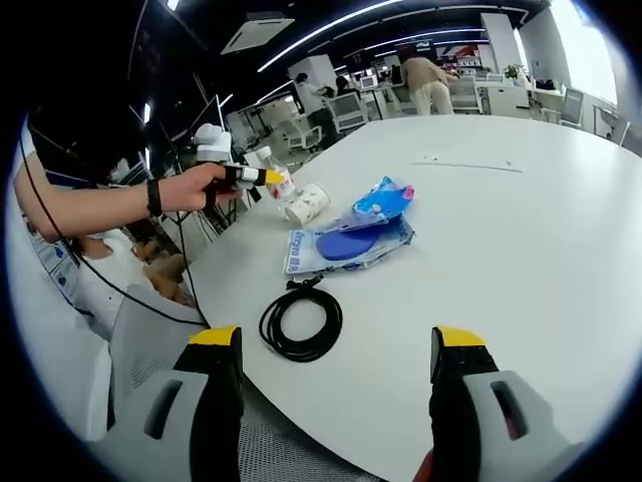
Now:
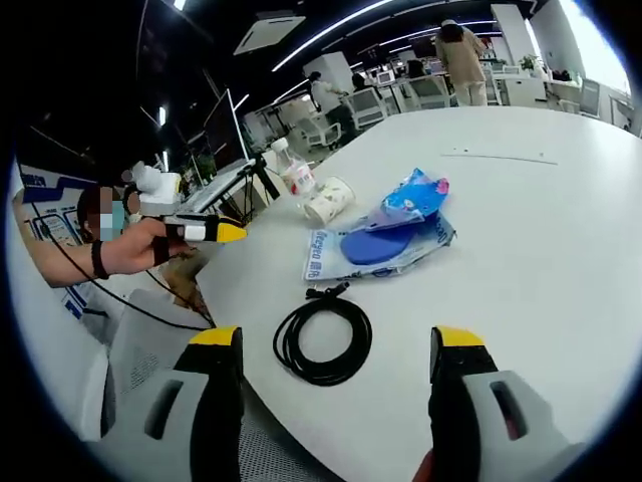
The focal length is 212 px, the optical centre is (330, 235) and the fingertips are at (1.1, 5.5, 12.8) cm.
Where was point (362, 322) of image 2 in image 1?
[334, 308]
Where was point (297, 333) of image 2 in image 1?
[279, 318]
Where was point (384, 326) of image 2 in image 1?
[354, 313]
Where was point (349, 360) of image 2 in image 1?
[322, 339]
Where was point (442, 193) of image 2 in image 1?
[408, 198]
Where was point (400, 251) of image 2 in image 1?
[368, 249]
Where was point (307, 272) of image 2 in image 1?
[287, 267]
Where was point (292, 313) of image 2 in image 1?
[274, 302]
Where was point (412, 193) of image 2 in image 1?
[380, 198]
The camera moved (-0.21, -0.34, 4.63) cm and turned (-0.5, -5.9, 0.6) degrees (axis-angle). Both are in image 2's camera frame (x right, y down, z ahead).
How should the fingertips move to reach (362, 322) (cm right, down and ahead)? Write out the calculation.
Same point in image 1: (334, 308)
Lens distortion: too large to triangulate
Depth ≈ 20.9 cm
Right of the camera ≈ 3.3 cm
Down from the camera ≈ 9.2 cm
From the fingertips = (right, down, depth) - fingertips = (3.3, 9.2, 20.9) - (1.1, 5.5, 12.8) = (2.2, 3.7, 8.1) cm
Between the fingers? no
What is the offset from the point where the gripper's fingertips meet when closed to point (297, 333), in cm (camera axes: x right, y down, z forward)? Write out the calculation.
Same point in image 1: (279, 318)
Lens distortion: too large to triangulate
Depth ≈ 22.6 cm
Right of the camera ≈ -3.9 cm
Down from the camera ≈ 11.5 cm
From the fingertips = (right, down, depth) - fingertips = (-3.9, 11.5, 22.6) - (1.1, 5.5, 12.8) = (-5.0, 6.0, 9.8) cm
Between the fingers? no
